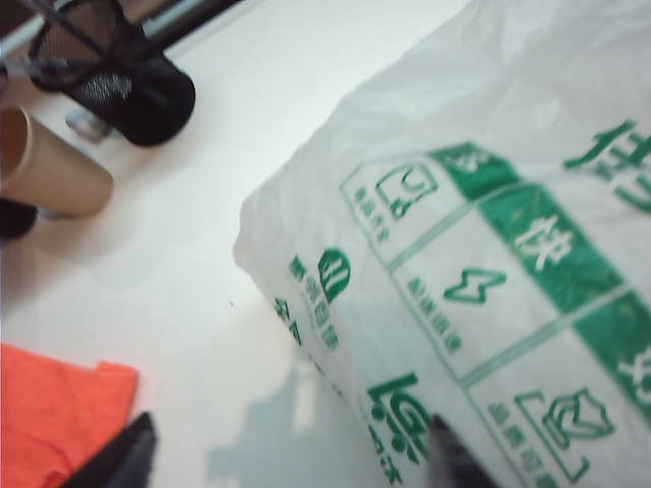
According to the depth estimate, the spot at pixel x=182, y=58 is 451 mm from the camera.
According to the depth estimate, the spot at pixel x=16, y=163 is 390 mm from the camera.
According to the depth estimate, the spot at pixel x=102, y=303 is 401 mm from the camera.
